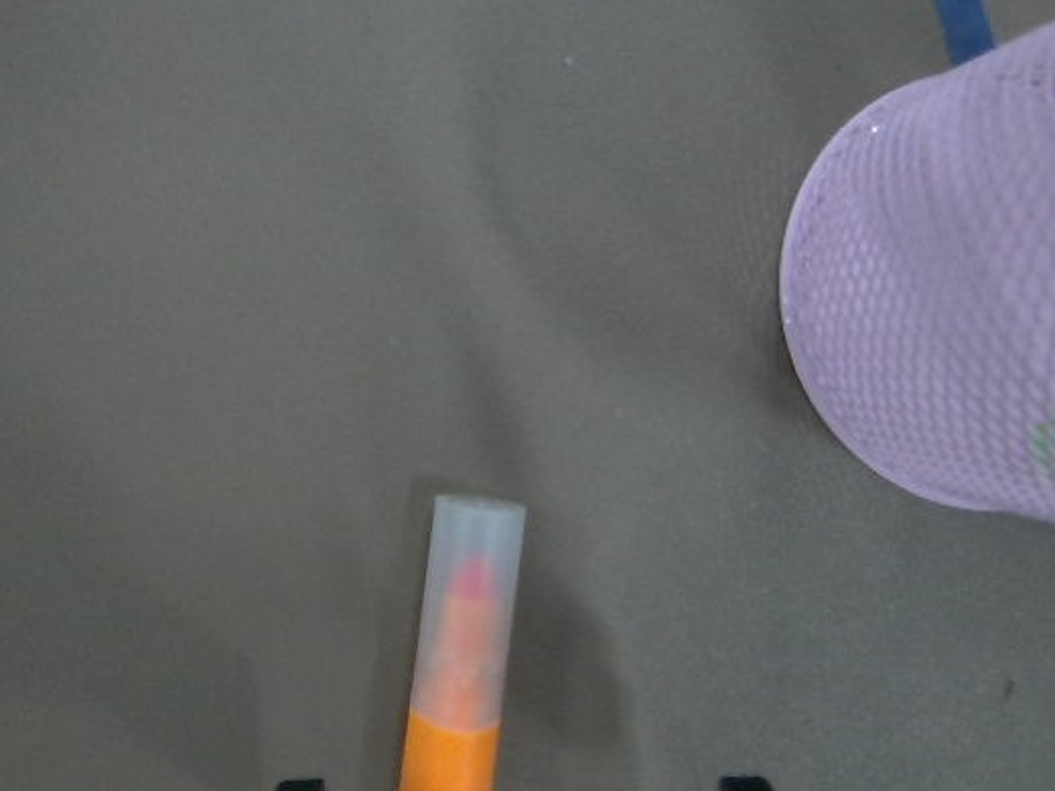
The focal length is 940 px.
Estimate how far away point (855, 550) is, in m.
0.176
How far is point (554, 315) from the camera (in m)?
0.173
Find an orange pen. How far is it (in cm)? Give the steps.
Pixel: (451, 735)
Edges: (419, 641), (505, 652)
Size in pixels = √((505 - 419)² + (652 - 641)²) = 87 px
Actual size ≈ 1.5 cm
Depth = focal length · actual size / size in pixels = 940 · 1.5 / 87 = 16.2 cm
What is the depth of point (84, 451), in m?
0.163
